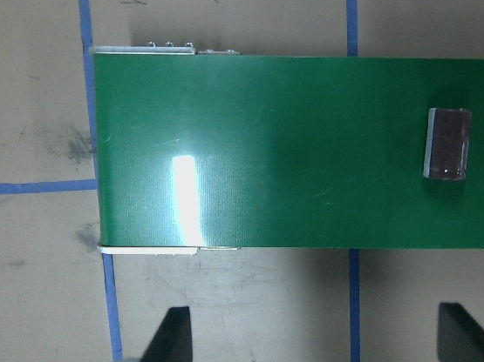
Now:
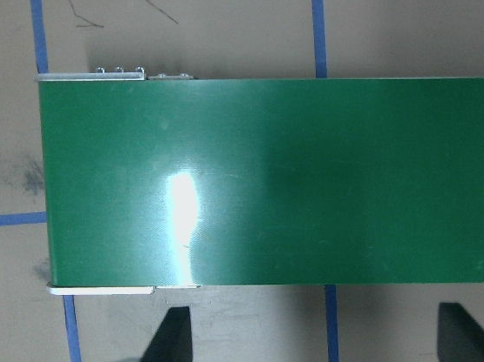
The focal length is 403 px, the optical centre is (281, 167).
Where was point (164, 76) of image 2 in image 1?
[212, 51]
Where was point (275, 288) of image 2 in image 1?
[302, 255]
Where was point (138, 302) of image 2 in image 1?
[173, 266]
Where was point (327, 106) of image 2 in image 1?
[362, 83]
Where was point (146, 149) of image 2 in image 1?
[193, 119]
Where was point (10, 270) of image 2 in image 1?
[53, 234]
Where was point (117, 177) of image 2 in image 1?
[165, 146]
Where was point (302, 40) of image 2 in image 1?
[334, 21]
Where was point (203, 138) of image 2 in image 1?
[246, 111]
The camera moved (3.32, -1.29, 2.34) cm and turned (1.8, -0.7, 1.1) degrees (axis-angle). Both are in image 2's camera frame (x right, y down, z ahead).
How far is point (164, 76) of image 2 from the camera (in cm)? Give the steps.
Same point in image 1: (212, 51)
Lens distortion: small
Corrected for the turn = (212, 51) rotated by (-1.8, 0.7, -1.1) degrees = (216, 66)
Parallax in x = 216 - 164 = 52 px
Pixels from centre = 216 - 281 = -65 px
Depth = (focal length · move right - pixels from centre · move ahead) / parallax = (403 · 3.32 - (-65) · 2.34) / 52 = (1337.96 - (-152.1)) / 52 = 1490.06 / 52 = 28.7 cm
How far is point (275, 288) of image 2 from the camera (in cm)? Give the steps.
Same point in image 1: (302, 255)
Lens distortion: small
Corrected for the turn = (302, 255) rotated by (-1.8, 0.7, -1.1) degrees = (309, 268)
Parallax in x = 309 - 275 = 34 px
Pixels from centre = 309 - 281 = 28 px
Depth = (focal length · move right - pixels from centre · move ahead) / parallax = (403 · 3.32 - 28 · 2.34) / 34 = (1337.96 - 65.52) / 34 = 1272.44 / 34 = 37.4 cm
